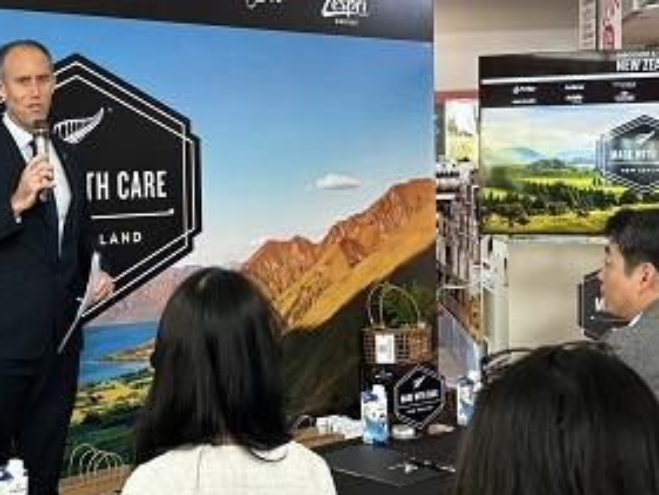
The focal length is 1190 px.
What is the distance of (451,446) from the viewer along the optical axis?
3424mm

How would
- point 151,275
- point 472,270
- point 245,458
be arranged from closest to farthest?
point 245,458
point 151,275
point 472,270

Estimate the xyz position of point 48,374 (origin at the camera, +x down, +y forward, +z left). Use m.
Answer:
(0.37, 3.42, 0.82)

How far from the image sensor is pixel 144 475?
1.94 meters

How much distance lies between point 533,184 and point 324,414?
2.39 m

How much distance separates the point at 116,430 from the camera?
11.9ft

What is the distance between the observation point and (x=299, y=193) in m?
4.14

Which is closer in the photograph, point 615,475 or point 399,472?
point 615,475

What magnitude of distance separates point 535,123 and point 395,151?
1.90 meters

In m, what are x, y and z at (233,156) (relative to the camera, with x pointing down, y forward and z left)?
(-0.30, 3.92, 0.32)

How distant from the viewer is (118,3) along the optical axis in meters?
3.54

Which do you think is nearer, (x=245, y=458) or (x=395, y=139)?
(x=245, y=458)

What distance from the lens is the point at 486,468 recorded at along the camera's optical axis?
1244 mm

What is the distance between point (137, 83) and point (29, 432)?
1.09 m

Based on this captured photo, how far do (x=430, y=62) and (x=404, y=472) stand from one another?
2.02 metres

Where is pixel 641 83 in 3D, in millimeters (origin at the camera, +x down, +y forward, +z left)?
(-823, 6062, -1551)

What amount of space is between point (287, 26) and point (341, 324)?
1.08m

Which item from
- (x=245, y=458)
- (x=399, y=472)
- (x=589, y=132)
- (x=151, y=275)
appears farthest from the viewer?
(x=589, y=132)

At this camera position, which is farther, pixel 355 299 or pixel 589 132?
pixel 589 132

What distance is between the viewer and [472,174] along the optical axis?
11.9 m

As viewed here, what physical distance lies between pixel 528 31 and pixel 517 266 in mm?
5320

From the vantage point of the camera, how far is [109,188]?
358 centimetres

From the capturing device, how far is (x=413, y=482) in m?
3.03
